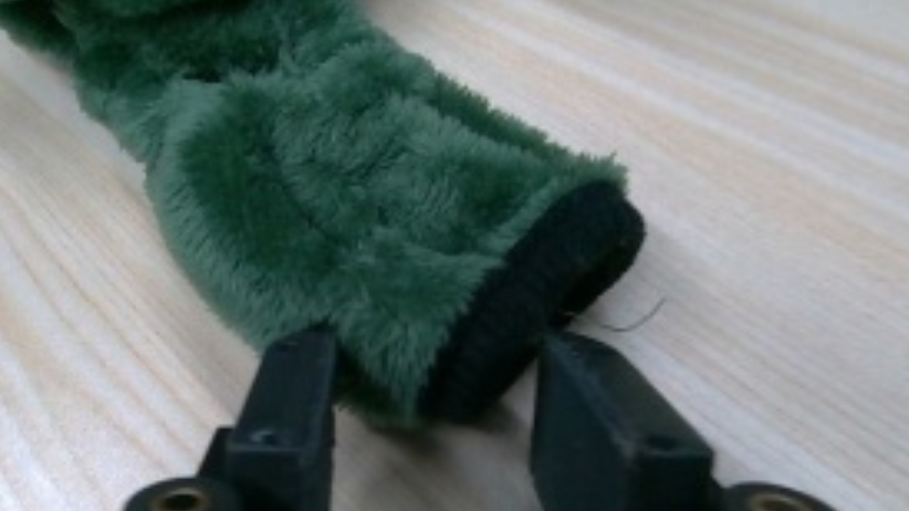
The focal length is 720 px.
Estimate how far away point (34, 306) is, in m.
0.144
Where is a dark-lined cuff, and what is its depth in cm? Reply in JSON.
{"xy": [549, 273], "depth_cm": 9.7}
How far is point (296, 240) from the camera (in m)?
0.108
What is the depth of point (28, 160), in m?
0.163
